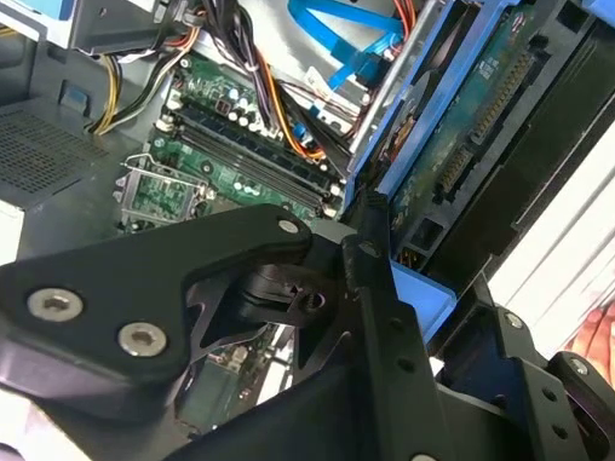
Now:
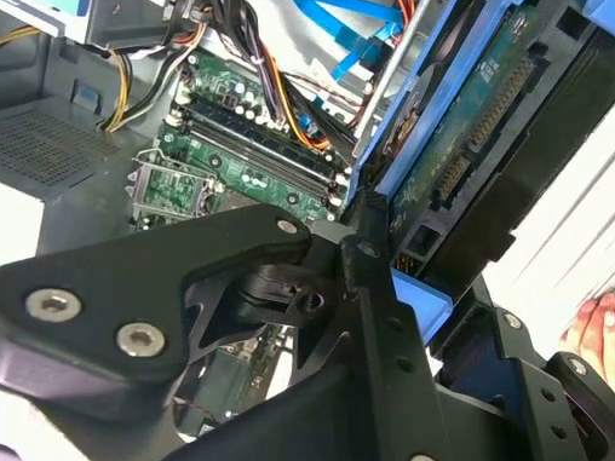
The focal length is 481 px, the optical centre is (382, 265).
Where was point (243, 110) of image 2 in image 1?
[237, 117]
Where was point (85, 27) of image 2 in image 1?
[68, 31]
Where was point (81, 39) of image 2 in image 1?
[64, 43]
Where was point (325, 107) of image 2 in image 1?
[320, 115]
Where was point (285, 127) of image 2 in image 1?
[279, 135]
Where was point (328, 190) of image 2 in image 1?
[323, 200]
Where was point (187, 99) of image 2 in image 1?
[178, 104]
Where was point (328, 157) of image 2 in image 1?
[323, 167]
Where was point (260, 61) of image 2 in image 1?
[254, 68]
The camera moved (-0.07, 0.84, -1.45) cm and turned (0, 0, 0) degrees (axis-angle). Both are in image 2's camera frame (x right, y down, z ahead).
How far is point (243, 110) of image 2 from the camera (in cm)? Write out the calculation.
In image 1: (237, 117)
Lens distortion: small
With the camera's turn undone = (237, 117) rotated by (0, 0, 0) degrees = (237, 117)
Shift in y = 117 - 110 = 7 px, too small to triangulate
Depth ≈ 40.4 cm
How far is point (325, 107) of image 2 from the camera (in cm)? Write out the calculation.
In image 1: (320, 115)
Lens distortion: small
With the camera's turn undone = (320, 115) rotated by (0, 0, 0) degrees = (320, 115)
Shift in y = 115 - 107 = 8 px, too small to triangulate
Depth ≈ 36.6 cm
